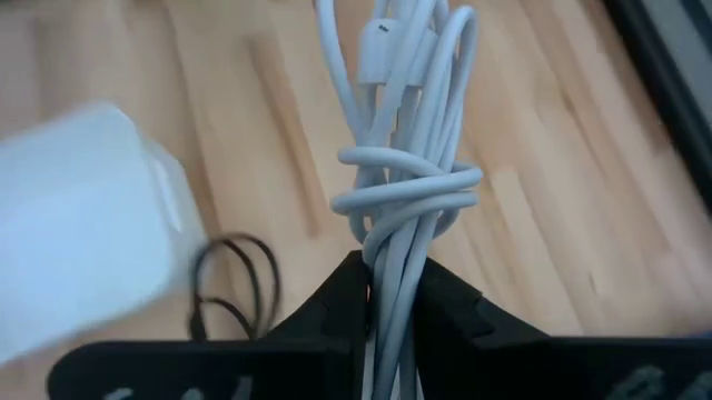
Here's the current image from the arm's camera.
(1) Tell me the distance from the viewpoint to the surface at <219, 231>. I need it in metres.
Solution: Estimated at 0.313 metres.
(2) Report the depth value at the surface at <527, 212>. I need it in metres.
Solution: Approximately 0.303 metres.
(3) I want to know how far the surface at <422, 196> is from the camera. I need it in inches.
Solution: Approximately 3.4 inches.
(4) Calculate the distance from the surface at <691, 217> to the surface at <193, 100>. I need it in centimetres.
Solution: They're about 45.1 centimetres apart.
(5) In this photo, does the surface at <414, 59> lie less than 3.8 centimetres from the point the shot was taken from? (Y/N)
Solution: N
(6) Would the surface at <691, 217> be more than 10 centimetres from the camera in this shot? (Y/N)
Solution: Y
